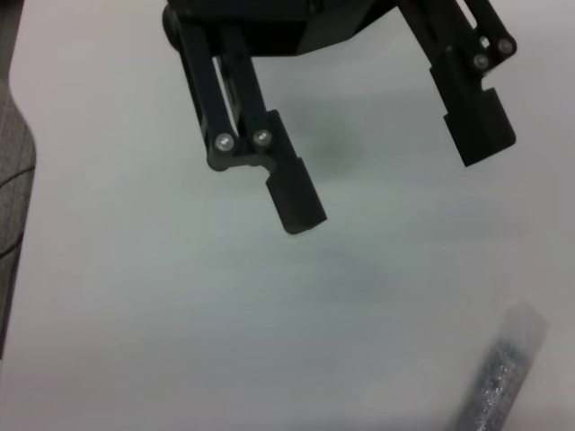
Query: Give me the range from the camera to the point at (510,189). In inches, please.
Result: 9.2 inches
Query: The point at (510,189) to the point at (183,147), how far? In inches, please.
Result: 5.9 inches
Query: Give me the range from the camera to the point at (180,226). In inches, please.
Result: 9.5 inches
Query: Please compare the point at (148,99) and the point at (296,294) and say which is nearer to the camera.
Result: the point at (296,294)
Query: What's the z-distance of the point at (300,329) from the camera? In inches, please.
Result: 8.5 inches
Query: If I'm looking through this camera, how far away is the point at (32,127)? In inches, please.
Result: 10.8 inches
